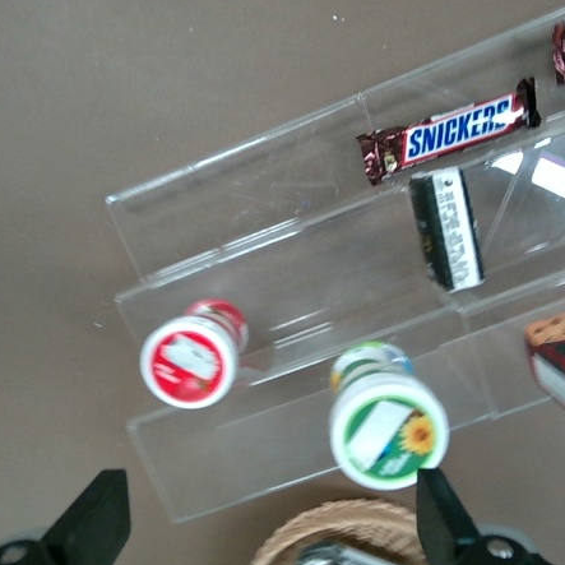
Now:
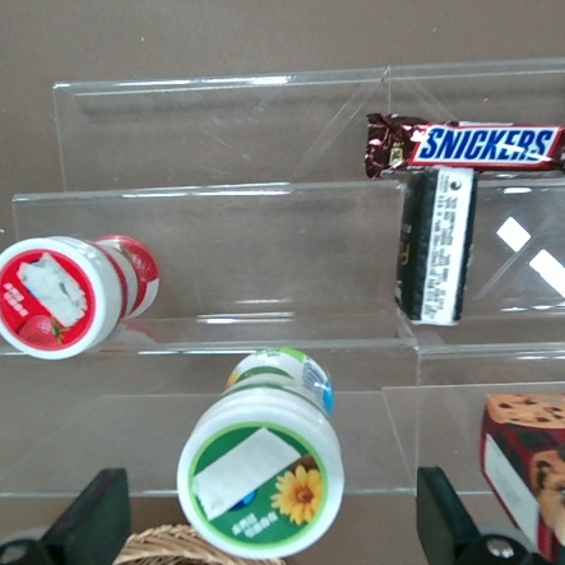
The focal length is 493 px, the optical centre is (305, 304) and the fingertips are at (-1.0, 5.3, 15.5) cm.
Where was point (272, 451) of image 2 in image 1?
[391, 413]
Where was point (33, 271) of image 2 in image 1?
[172, 349]
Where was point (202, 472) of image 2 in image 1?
[351, 442]
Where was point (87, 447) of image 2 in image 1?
[244, 460]
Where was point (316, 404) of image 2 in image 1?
[403, 373]
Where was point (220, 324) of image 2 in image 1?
[300, 341]
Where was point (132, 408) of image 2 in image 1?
[265, 424]
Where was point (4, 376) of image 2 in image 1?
[167, 431]
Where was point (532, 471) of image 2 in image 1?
out of view
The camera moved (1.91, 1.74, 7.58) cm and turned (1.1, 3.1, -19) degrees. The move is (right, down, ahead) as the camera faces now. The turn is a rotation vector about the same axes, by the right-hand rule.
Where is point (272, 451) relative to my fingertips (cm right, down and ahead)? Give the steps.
In image 1: (391, 413)
Lens distortion: small
With the camera's turn undone = (391, 413) rotated by (-1.1, -3.1, 19) degrees = (323, 440)
Shift in x = 323 − 272 = 51 px
Pixels from centre = 323 − 305 = 18 px
Depth = (focal length × move right − pixels from centre × move ahead) ÷ shift = (493 × 1.91 − 18 × 7.58) ÷ 51 = (941.63 − 136.44) ÷ 51 = 805.19 ÷ 51 = 15.8 cm
Right of the camera = (x − centre x) × depth ÷ focal length = (272 − 305) × 15.8 ÷ 493 = -1.1 cm
Down from the camera = (y − centre y) × depth ÷ focal length = (451 − 304) × 15.8 ÷ 493 = 4.7 cm
Offset = (right, down, depth) − fingertips = (-1.1, 4.7, 15.8) − (-1.0, 5.3, 15.5) = (-0.1, -0.6, 0.3) cm
Would the fingertips close on that exact spot? yes
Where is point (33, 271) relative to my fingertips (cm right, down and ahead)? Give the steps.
In image 1: (172, 349)
Lens distortion: small
With the camera's turn undone = (172, 349) rotated by (-1.1, -3.1, 19) degrees = (134, 308)
Shift in x = 134 − 33 = 101 px
Pixels from centre = 134 − 305 = -171 px
Depth = (focal length × move right − pixels from centre × move ahead) ÷ shift = (493 × 1.91 − (-171) × 7.58) ÷ 101 = (941.63 − (-1296.18)) ÷ 101 = 2237.81 ÷ 101 = 22.2 cm
Right of the camera ≈ -12.4 cm
Down from the camera ≈ -1.5 cm
Offset = (right, down, depth) − fingertips = (-12.4, -1.5, 22.2) − (-1.0, 5.3, 15.5) = (-11.4, -6.8, 6.7) cm
Would the fingertips close on that exact spot? no
